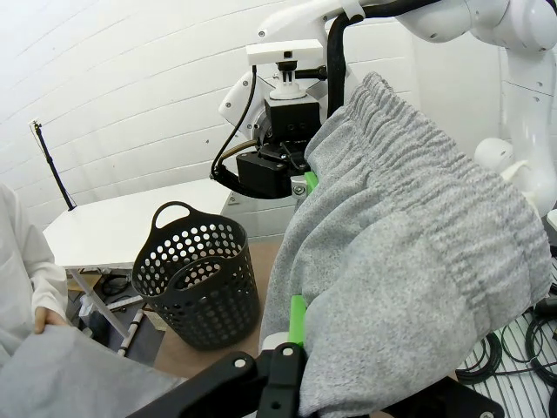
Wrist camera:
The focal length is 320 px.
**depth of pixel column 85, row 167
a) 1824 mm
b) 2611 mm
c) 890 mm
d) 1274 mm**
a

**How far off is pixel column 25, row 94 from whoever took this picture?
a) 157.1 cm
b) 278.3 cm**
a

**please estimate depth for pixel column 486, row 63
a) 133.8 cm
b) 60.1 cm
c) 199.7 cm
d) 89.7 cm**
a

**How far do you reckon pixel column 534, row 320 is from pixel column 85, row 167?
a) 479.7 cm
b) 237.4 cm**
b

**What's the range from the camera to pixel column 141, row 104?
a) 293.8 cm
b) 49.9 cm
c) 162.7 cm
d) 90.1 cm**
c

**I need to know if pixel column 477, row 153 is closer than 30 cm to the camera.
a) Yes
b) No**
b

